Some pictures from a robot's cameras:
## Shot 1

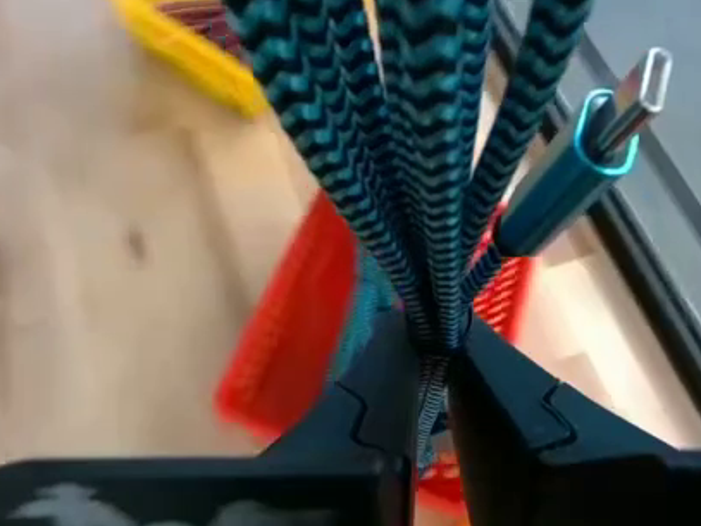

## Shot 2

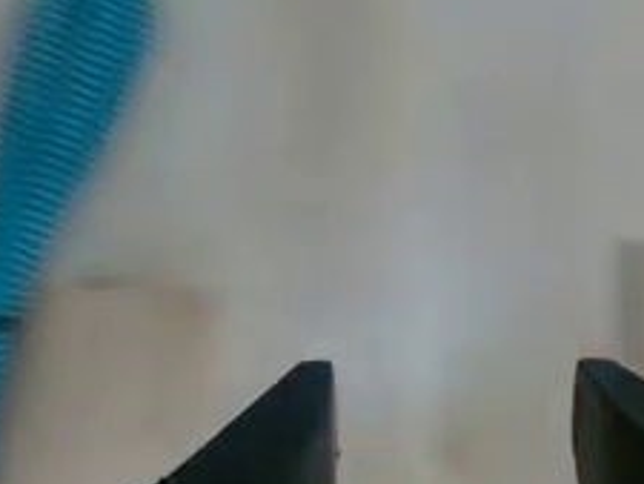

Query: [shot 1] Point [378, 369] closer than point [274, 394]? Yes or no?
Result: yes
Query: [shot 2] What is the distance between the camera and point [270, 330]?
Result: ~20.5 centimeters
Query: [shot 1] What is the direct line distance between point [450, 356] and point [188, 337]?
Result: ~21.5 centimeters
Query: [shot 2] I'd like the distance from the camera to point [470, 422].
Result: ~19.6 centimeters
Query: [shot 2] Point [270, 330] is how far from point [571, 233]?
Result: ~6.9 centimeters
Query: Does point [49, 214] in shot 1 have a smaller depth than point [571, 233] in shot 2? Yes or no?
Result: no
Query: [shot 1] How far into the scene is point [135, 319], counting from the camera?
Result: ~28.4 centimeters
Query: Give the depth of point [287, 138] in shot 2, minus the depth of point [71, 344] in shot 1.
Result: -6.2 centimeters
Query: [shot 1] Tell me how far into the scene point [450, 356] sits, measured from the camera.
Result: ~9.5 centimeters
